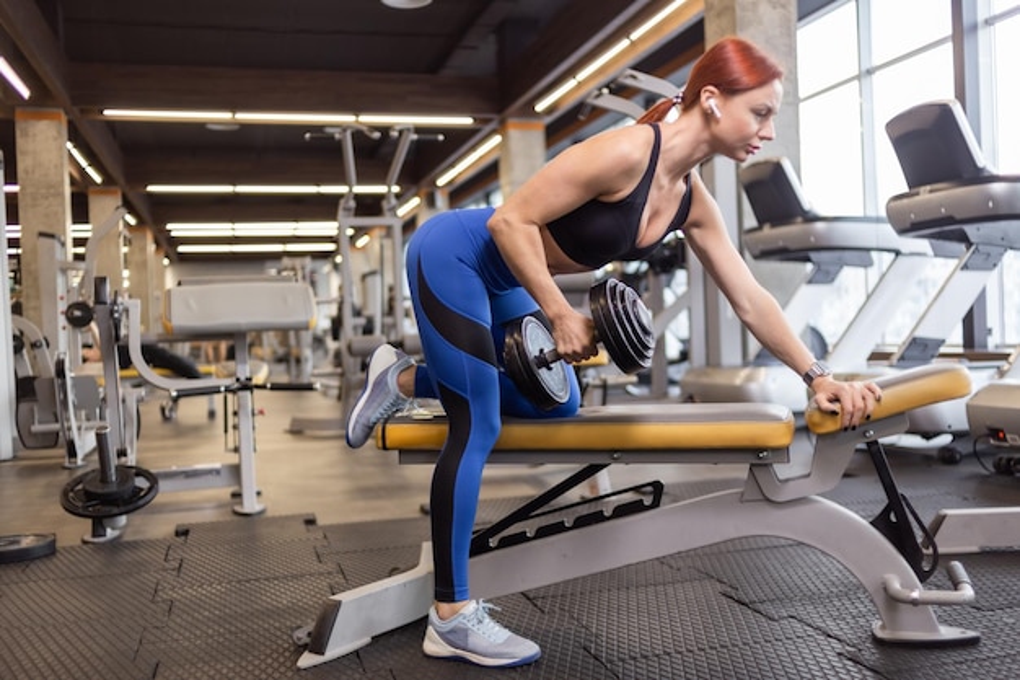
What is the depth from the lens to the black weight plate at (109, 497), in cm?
301.8
